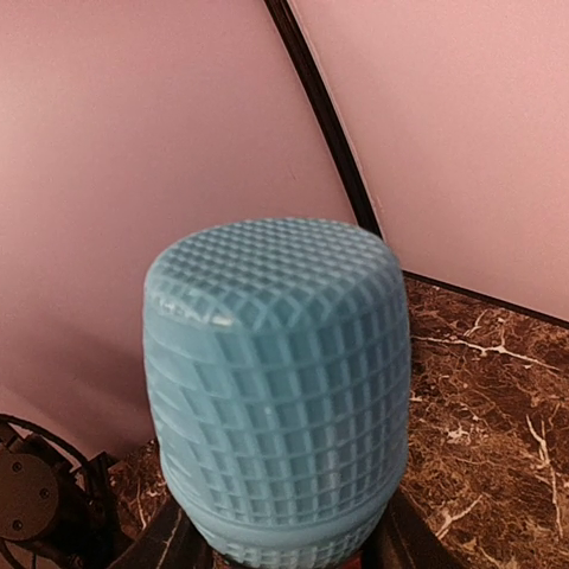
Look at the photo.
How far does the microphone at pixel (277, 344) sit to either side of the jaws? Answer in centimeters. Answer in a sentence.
The side offset from the fingertips to the microphone at pixel (277, 344) works out to 0.1 centimetres left.
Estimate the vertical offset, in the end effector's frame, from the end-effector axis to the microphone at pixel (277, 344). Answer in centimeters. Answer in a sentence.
Relative to where the jaws point in the wrist view, the microphone at pixel (277, 344) is 6.3 centimetres up.
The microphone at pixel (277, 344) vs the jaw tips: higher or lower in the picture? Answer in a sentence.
In the picture, the microphone at pixel (277, 344) appears higher than the jaw tips.
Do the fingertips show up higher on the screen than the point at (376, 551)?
Yes.
